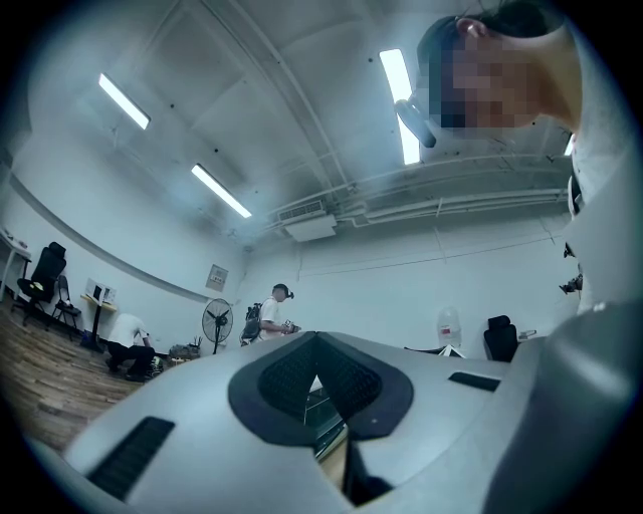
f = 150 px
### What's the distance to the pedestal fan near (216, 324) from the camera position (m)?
2.33

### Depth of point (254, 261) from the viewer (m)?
3.97

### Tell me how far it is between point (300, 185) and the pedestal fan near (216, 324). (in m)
3.04

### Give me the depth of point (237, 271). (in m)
3.78

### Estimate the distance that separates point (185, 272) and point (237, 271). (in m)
1.37

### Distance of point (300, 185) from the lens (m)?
2.65

